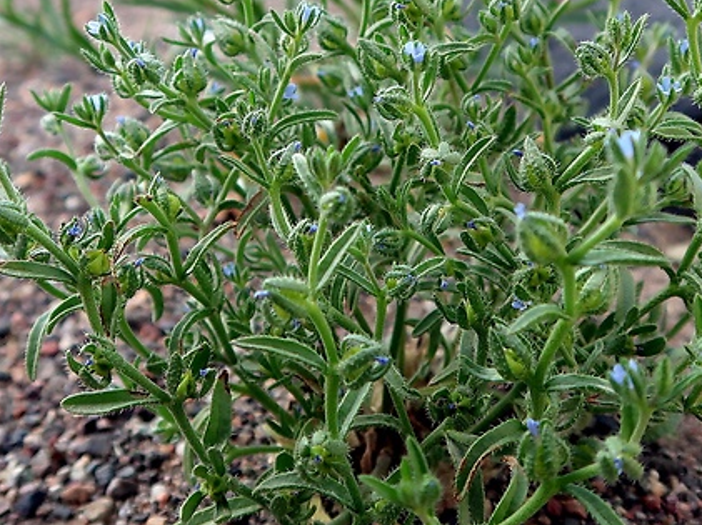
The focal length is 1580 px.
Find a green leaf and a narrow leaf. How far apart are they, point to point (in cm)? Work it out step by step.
Green leaf: at (309, 487), depth: about 25.6 cm
Narrow leaf: at (607, 520), depth: about 24.1 cm
Difference across the image: about 4.6 cm
Depth difference = 25.6 - 24.1 = 1.5 cm
Total distance = sqrt(difference across the image^2 + depth difference^2) = sqrt(4.6^2 + 1.5^2) = 4.8 cm
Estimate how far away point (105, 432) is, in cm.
33.5
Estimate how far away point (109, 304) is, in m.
0.260
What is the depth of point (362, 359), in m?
0.241
